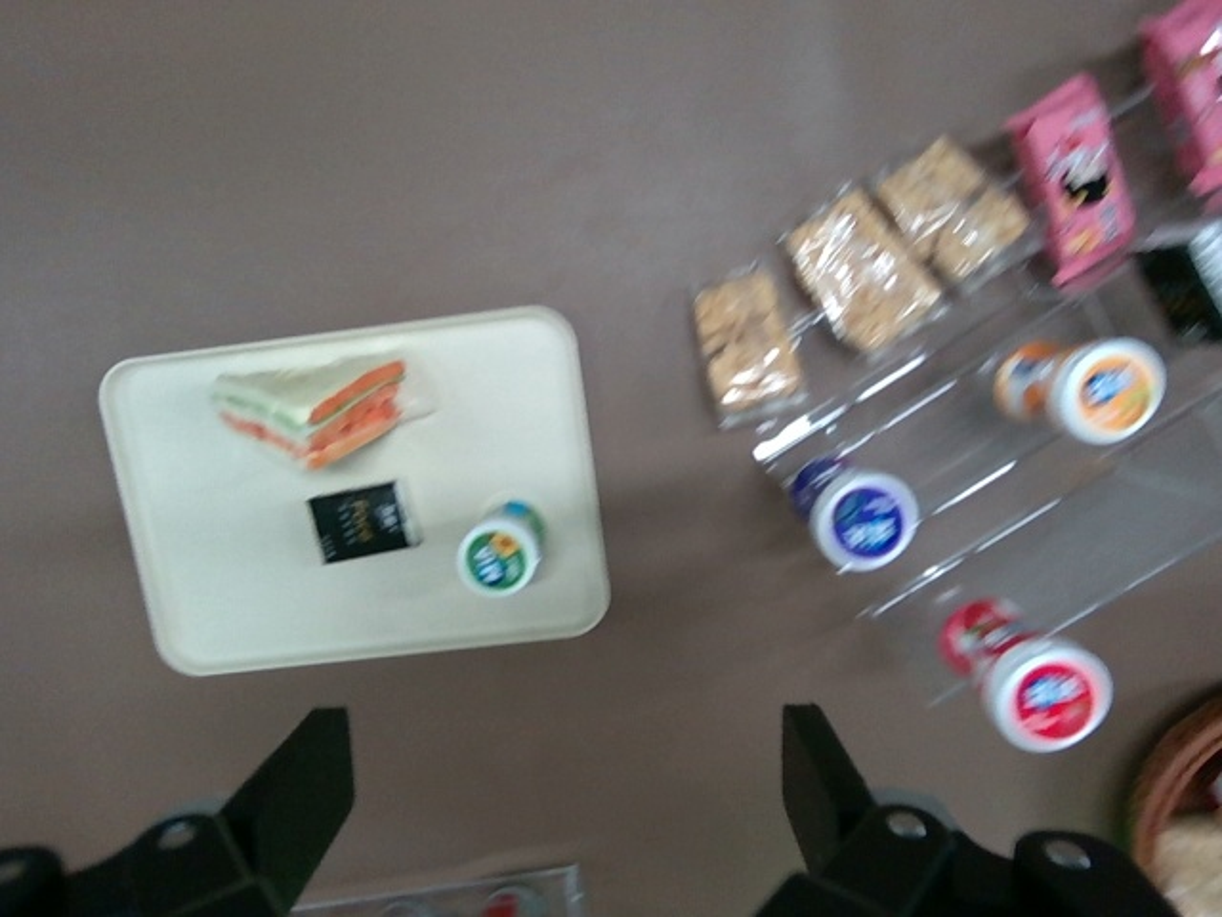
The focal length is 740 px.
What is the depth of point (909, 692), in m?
0.62
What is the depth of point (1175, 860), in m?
0.61
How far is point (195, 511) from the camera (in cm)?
60.2
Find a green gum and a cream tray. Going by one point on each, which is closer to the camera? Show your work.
Green gum: pixel (503, 554), depth ≈ 52.1 cm
Cream tray: pixel (201, 574), depth ≈ 61.0 cm
Compare the depths: 52.1 < 61.0
Closer: green gum
